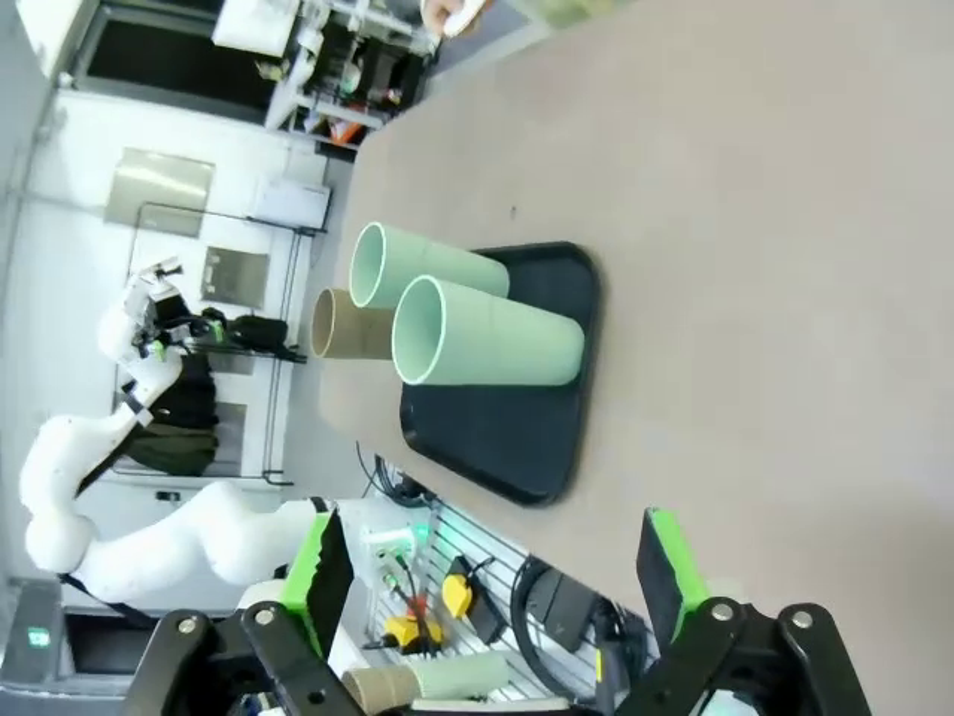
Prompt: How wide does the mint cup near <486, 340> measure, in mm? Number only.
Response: 74

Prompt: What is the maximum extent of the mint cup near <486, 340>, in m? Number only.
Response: 0.172

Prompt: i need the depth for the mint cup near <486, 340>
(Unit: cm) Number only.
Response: 41.2

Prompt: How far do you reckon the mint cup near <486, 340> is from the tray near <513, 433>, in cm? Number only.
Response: 17.7

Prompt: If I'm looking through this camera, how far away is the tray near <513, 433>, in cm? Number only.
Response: 56.4

